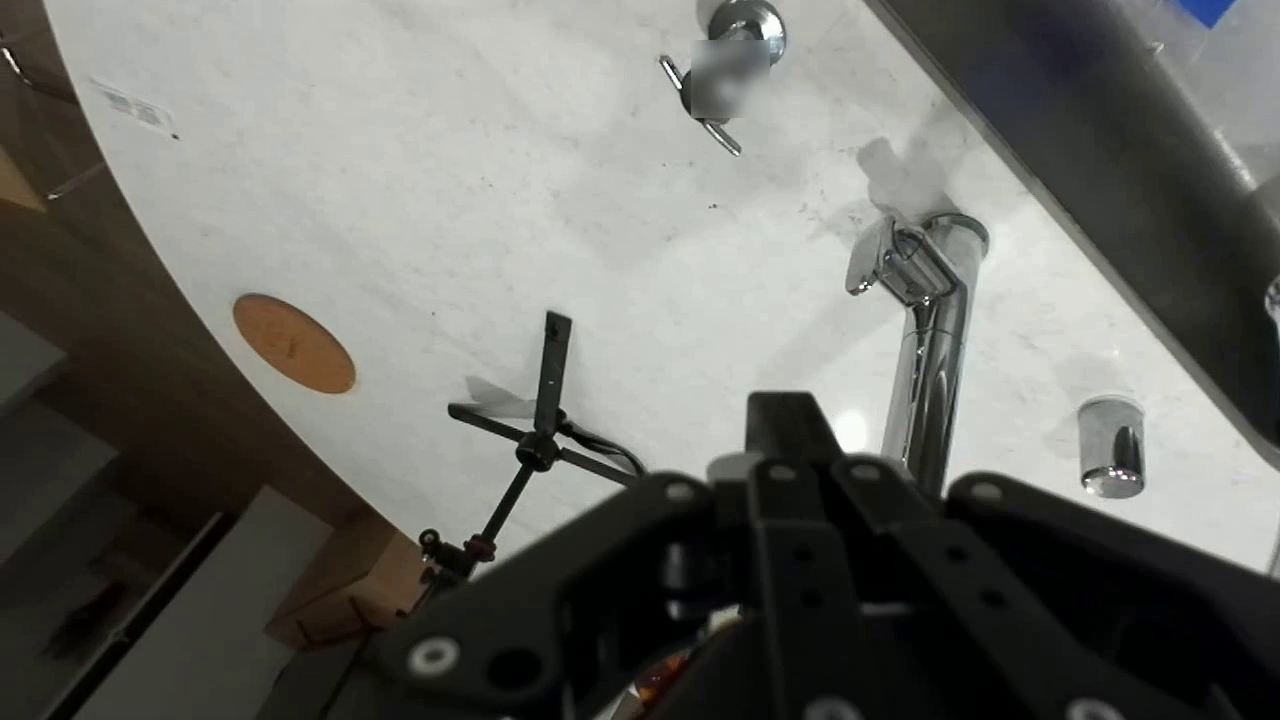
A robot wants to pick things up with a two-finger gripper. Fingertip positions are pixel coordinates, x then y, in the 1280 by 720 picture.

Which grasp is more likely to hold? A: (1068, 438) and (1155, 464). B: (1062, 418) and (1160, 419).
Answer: A

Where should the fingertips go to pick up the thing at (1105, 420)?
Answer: [[1065, 451], [1160, 452]]

